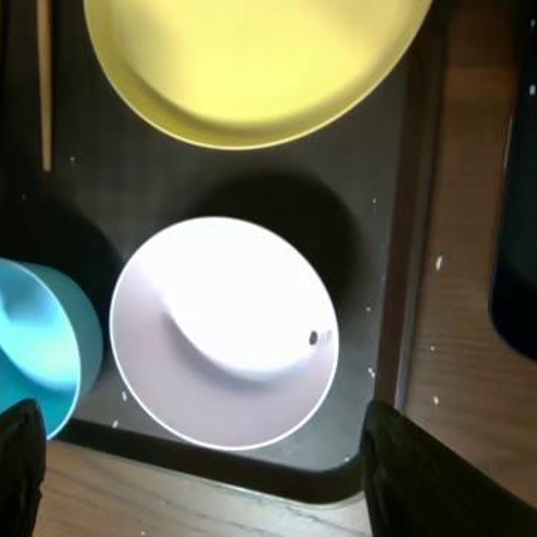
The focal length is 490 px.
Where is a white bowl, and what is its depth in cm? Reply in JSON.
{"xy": [223, 322], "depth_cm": 28.9}
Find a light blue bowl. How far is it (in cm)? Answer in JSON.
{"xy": [14, 300], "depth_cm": 33.9}
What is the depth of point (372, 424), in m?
0.086
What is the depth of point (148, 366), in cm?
27.4
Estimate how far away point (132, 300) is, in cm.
26.8
